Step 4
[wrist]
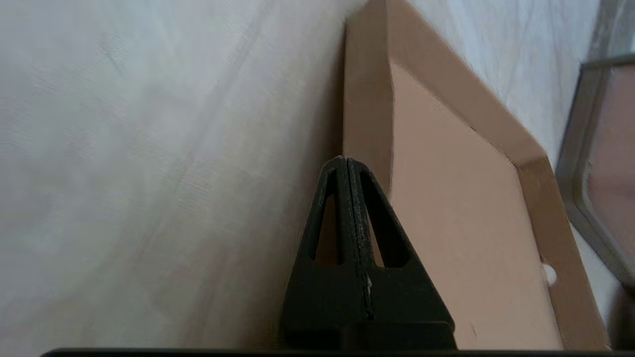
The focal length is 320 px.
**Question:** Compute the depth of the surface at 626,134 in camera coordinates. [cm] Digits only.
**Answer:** 47.0

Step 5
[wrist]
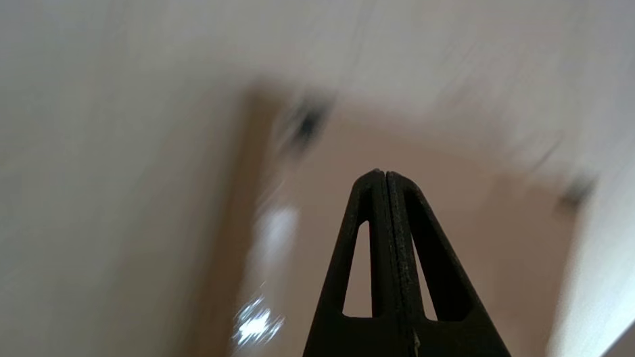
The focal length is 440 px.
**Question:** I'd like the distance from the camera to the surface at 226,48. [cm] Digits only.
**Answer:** 43.8

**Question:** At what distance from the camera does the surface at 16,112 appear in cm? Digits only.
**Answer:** 39.3

